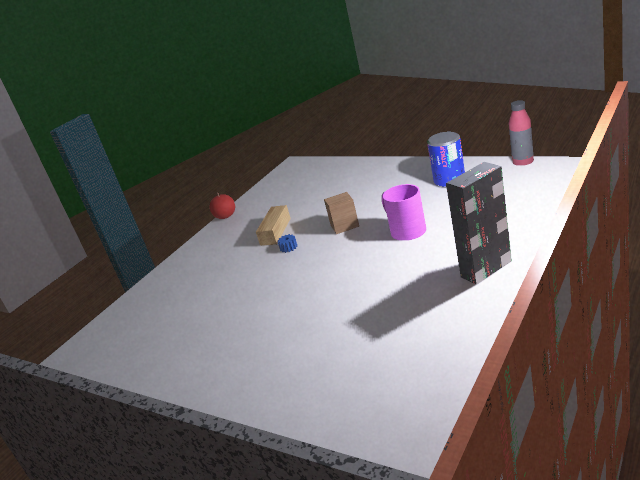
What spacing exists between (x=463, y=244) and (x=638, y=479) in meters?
1.008

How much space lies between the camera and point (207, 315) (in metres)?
1.254

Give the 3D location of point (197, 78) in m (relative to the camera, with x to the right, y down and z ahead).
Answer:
(-0.877, -1.156, 4.587)

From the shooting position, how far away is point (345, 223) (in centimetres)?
140.4

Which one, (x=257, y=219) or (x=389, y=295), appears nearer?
(x=389, y=295)

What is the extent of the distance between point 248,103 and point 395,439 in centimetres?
429.2

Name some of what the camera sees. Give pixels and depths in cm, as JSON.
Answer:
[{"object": "box", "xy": [479, 221], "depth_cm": 108.5}, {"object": "can", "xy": [445, 157], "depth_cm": 143.7}]

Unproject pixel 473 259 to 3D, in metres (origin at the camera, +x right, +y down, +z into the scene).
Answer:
(0.265, 0.034, 1.106)

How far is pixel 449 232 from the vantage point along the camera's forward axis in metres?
1.306

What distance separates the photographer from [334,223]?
55.02 inches

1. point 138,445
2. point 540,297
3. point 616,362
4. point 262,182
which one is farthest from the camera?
point 262,182

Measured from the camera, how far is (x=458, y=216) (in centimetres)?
108.3

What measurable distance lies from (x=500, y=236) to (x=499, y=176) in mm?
113

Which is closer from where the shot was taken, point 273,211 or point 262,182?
point 273,211

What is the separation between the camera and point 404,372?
3.226 ft

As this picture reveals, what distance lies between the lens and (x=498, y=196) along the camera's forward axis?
1.093 meters

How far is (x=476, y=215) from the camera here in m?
1.077

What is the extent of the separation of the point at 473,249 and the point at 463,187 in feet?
0.395
